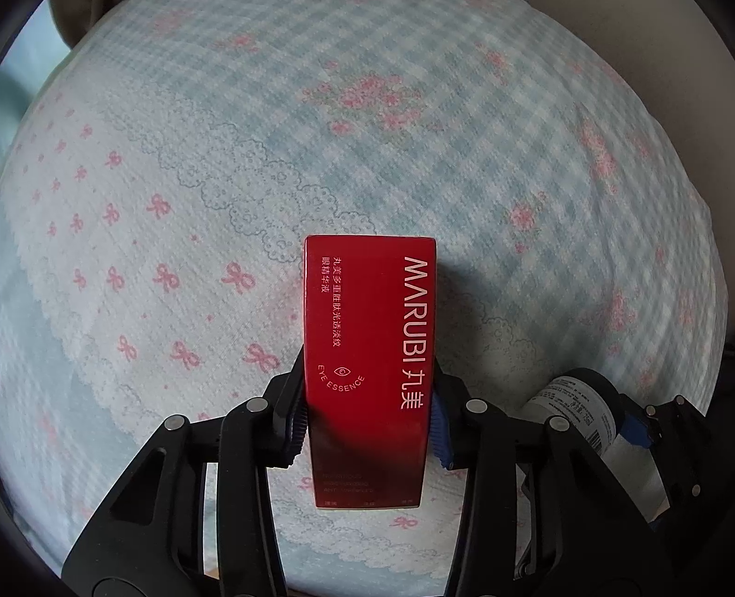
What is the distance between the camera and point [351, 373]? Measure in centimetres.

8 centimetres or so.

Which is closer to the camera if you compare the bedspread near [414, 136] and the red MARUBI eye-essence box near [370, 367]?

The red MARUBI eye-essence box, it seems.

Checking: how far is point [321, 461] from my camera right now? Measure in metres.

Around 0.09 metres.

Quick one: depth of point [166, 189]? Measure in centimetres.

Looks like 10 centimetres.

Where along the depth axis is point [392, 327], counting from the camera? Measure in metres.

Somewhere near 0.08 metres.

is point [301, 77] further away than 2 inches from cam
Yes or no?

yes

